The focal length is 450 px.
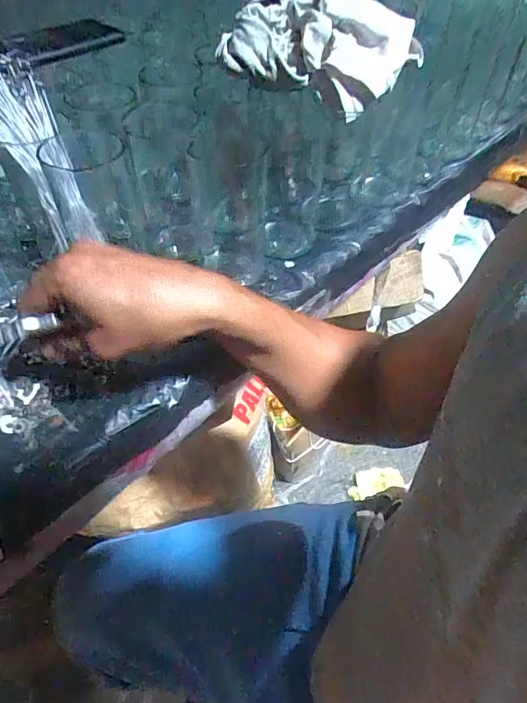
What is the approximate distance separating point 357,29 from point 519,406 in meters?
0.411

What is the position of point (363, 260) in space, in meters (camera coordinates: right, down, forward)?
(0.117, -0.108, 0.525)

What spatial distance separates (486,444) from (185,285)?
0.691 ft

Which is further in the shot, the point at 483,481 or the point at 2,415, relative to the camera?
the point at 2,415

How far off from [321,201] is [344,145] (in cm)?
7.0

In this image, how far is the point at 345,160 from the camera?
536 mm

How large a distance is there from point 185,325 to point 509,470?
0.211 meters

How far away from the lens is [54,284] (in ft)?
0.969

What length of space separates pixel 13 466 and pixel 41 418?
40 mm

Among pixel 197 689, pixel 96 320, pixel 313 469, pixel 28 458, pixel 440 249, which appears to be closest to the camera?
pixel 96 320

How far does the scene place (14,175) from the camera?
1.379ft

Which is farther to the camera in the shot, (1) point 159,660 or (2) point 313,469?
(2) point 313,469

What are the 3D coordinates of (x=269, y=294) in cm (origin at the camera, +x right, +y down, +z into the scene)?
(0.6, -5.8, 45.6)

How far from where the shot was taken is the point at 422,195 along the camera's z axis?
591 millimetres

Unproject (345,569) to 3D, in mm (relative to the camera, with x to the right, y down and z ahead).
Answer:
(86, 226, 478)

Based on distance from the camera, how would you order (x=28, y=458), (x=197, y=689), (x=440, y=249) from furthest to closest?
(x=440, y=249) > (x=197, y=689) > (x=28, y=458)

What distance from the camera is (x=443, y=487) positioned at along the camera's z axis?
26.2 centimetres

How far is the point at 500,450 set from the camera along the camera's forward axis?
22.7cm

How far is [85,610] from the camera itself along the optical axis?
51.0cm

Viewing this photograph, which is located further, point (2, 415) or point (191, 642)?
point (191, 642)

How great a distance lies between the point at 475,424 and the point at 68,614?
1.591ft

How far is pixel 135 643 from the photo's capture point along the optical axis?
0.494m

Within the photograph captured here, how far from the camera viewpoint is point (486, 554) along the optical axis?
21.9 centimetres
